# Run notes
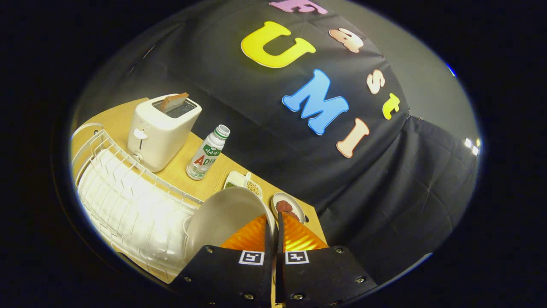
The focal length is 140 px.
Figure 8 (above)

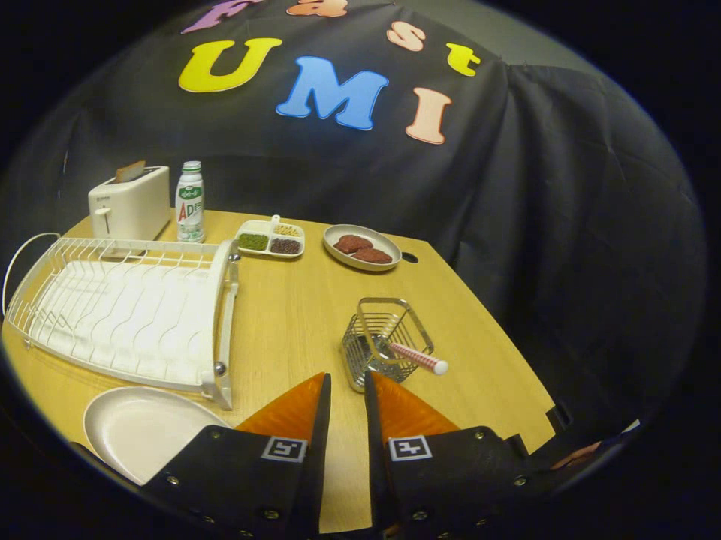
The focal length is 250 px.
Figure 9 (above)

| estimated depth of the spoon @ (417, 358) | 8 inches |
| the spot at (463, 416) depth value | 10 inches |
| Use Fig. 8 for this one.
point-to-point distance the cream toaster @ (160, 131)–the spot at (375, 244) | 49 inches |
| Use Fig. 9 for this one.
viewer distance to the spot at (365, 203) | 35 inches |
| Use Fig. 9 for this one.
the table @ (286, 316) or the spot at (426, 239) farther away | the spot at (426, 239) |
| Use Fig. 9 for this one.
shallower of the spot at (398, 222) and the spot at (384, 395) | the spot at (384, 395) |
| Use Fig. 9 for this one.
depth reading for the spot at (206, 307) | 7 inches |
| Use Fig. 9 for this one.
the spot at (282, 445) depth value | 2 inches |
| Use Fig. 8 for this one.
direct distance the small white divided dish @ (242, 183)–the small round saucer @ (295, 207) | 11 inches |
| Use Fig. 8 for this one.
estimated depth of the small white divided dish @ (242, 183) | 20 inches |
